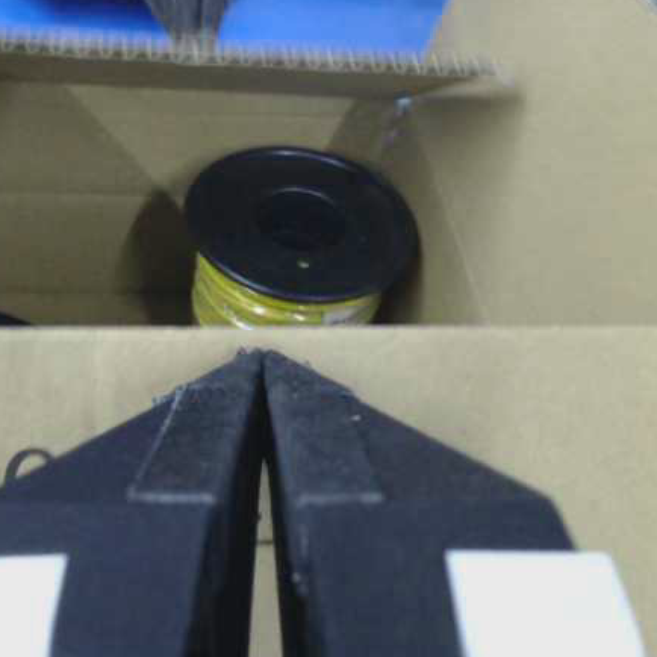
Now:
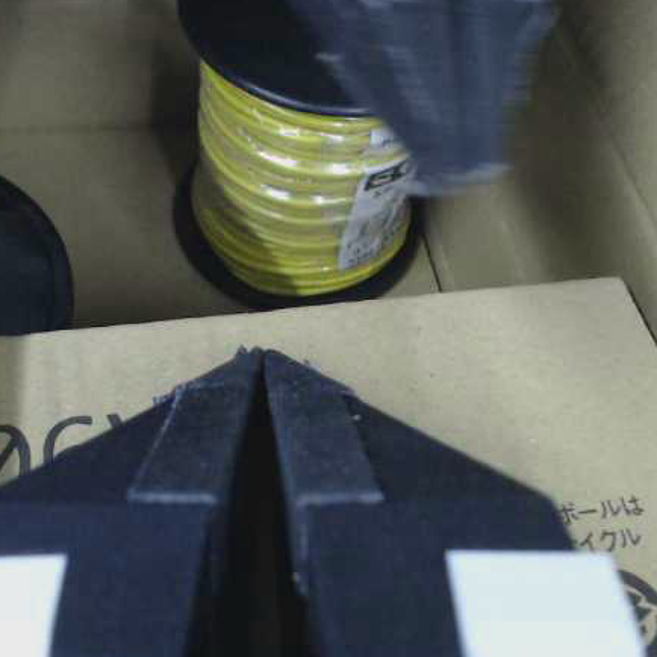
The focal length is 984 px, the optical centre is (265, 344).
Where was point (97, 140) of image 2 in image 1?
[109, 302]
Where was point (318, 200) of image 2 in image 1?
hidden
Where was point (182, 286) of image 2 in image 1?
hidden
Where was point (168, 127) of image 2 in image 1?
[167, 296]
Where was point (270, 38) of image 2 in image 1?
[252, 241]
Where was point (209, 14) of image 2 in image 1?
[207, 220]
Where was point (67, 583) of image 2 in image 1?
on the gripper
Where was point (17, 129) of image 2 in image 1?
[44, 290]
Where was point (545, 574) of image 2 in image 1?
on the gripper
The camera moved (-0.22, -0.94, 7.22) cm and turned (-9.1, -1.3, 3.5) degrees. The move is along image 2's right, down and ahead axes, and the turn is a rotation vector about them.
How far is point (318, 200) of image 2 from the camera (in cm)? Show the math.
In image 1: hidden, so can't triangulate
Depth by eye: about 26.8 cm
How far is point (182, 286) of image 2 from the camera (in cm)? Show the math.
In image 1: hidden, so can't triangulate
Depth by eye: about 31.5 cm
